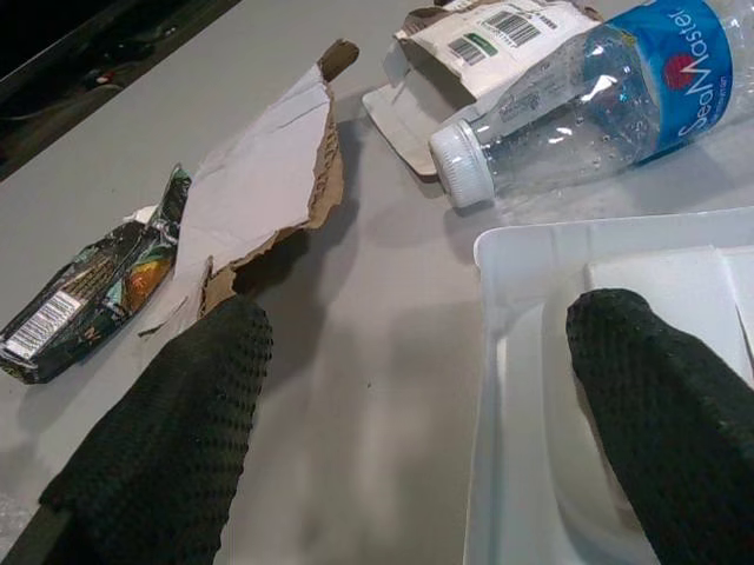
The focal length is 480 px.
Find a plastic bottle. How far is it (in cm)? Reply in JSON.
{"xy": [637, 85], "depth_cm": 15.1}
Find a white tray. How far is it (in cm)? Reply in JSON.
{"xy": [516, 526], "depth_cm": 11.6}
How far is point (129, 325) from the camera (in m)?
0.231
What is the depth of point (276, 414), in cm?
16.6
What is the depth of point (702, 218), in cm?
13.2
